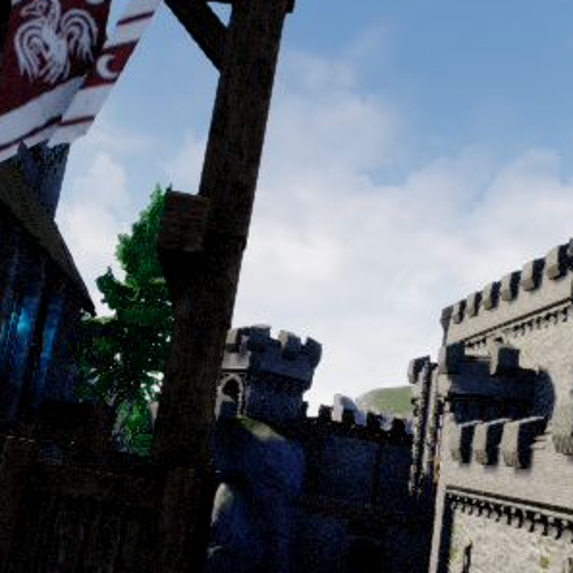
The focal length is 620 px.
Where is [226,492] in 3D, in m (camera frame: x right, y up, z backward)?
(-4.00, -13.59, -39.14)

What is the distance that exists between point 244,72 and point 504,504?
28.4m

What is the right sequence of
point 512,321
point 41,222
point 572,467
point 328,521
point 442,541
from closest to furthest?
1. point 41,222
2. point 572,467
3. point 442,541
4. point 328,521
5. point 512,321

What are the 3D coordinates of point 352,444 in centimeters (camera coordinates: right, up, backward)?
(499, -1282, -4965)

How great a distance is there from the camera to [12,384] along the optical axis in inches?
761

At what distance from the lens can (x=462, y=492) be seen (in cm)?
3287

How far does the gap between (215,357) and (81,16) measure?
4.95 metres

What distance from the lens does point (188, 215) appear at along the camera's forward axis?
3497 millimetres

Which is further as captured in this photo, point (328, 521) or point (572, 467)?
point (328, 521)

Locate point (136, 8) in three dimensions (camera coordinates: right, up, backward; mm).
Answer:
(-1668, 2976, -6808)

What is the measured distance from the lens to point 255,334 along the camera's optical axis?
4622 cm

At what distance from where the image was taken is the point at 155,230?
27.3 meters

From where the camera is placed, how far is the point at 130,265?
27.3m

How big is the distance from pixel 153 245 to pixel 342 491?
2996 centimetres

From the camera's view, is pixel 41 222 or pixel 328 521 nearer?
pixel 41 222

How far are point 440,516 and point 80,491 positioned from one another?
114 feet

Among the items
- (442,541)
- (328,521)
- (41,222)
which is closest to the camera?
(41,222)

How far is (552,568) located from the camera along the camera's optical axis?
24.5 metres

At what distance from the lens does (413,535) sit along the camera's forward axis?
137 feet

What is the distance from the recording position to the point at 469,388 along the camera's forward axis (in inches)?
1672

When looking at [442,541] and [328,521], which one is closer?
[442,541]

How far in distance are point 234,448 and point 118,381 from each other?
62.8 feet

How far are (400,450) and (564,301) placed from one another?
57.3ft
